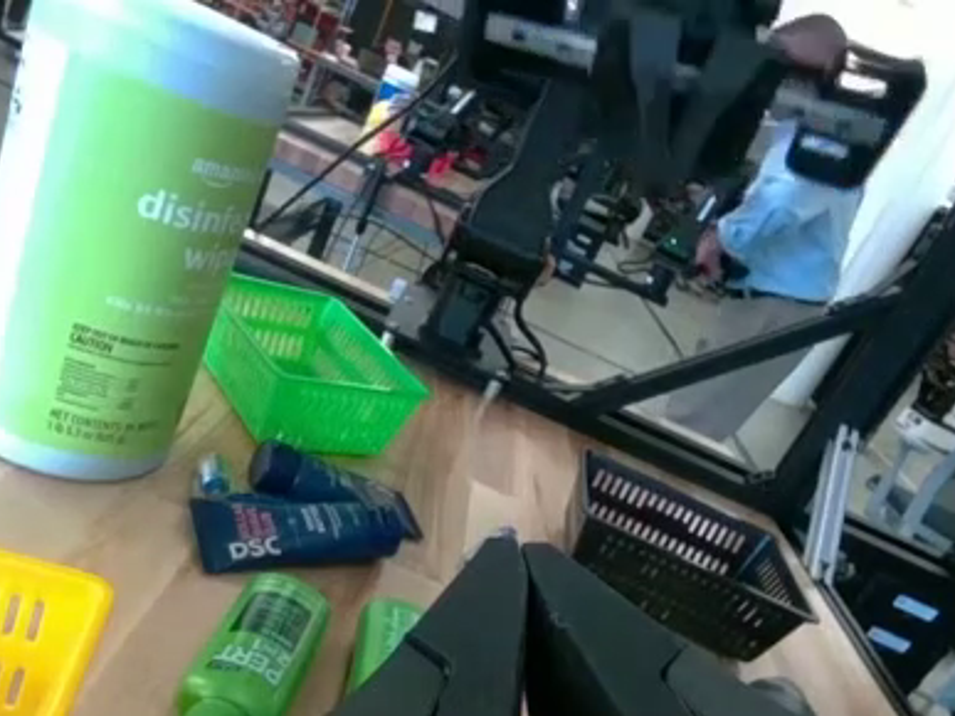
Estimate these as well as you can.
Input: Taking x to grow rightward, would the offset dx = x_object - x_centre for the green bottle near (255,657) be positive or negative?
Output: negative
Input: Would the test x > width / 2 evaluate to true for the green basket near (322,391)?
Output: no
